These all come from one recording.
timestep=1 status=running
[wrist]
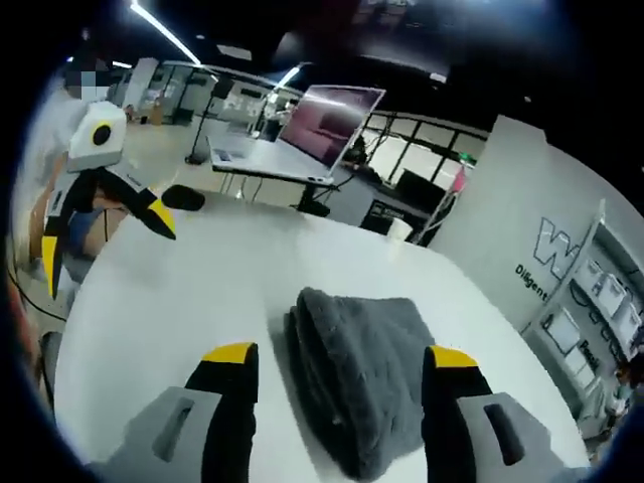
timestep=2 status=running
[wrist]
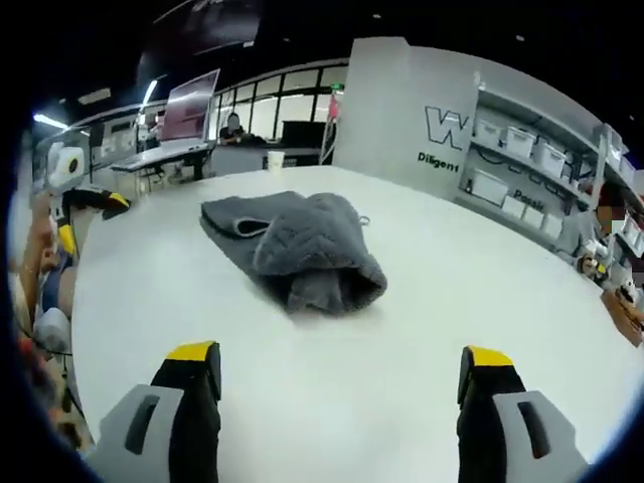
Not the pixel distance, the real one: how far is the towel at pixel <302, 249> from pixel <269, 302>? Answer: Estimated: 2.7in.
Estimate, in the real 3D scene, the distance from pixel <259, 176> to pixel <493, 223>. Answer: Approximately 38.5in.
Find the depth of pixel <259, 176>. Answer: Somewhere near 28.1in.
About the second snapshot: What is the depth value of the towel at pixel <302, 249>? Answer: About 7.7in.
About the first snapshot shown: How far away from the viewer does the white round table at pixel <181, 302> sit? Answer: Maybe 7.8in.
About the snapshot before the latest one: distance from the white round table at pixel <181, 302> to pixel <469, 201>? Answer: I get 110.0in.
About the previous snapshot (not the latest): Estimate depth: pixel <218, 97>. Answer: Its depth is about 84.9in.
